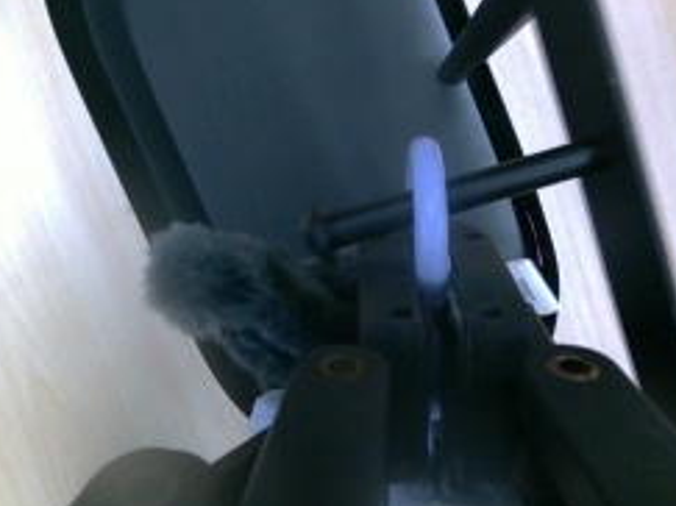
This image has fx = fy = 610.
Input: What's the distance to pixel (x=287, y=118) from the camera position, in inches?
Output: 10.4 inches
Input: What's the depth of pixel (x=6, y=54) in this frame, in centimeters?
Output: 27.2 centimeters
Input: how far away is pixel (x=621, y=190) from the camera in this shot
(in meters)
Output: 0.084 meters
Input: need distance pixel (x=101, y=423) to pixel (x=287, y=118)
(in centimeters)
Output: 17.5 centimeters
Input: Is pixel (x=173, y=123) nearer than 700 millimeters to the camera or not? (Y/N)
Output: Y
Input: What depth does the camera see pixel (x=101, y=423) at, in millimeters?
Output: 303 millimeters
